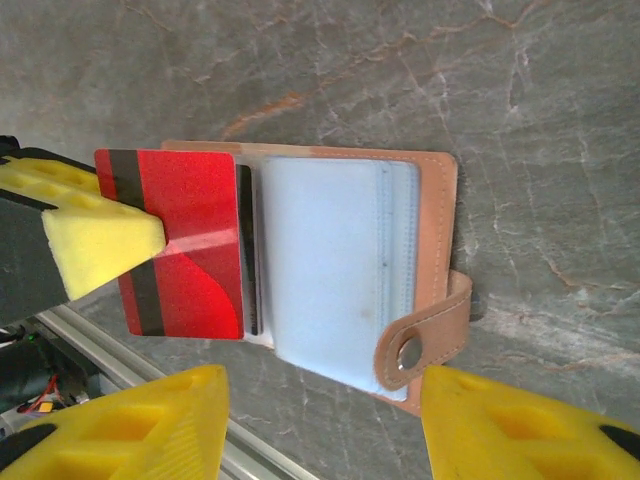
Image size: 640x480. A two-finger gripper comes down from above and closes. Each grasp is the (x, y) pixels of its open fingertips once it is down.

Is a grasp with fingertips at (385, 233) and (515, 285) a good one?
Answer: No

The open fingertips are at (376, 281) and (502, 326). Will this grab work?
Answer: Yes

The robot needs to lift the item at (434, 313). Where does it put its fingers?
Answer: [[378, 312], [488, 340]]

